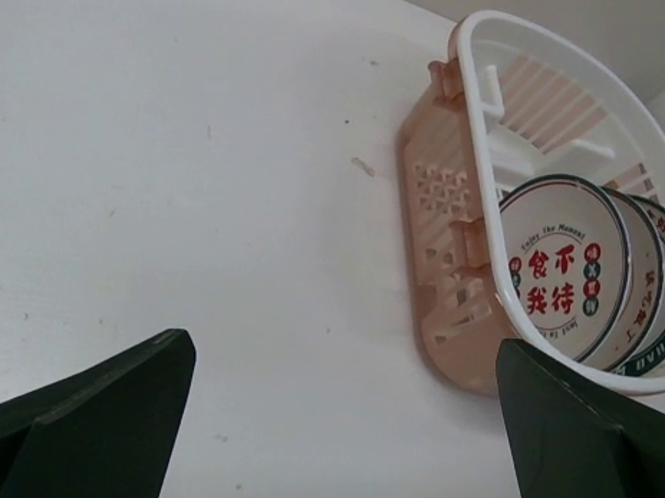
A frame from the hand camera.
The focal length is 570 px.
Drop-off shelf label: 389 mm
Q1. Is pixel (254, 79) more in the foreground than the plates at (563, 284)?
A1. nope

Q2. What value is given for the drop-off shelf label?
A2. The drop-off shelf label is 389 mm.

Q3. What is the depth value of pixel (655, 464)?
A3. 65 mm.

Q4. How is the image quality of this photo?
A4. The photo is a little soft and grainy, with rather dull lighting.

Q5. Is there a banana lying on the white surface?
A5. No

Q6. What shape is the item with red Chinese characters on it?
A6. Round

